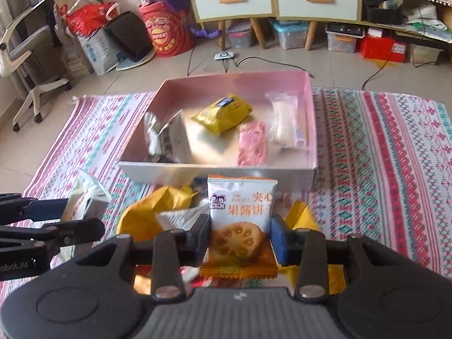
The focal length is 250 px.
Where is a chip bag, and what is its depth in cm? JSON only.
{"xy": [224, 115], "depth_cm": 34.9}
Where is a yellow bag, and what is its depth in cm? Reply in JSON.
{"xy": [138, 221], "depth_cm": 24.5}
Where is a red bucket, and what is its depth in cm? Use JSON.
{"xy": [171, 37], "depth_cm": 120.4}
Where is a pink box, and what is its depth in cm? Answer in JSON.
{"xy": [214, 155], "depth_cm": 34.0}
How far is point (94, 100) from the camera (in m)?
0.496
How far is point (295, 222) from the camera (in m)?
0.207
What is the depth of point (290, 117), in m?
0.327
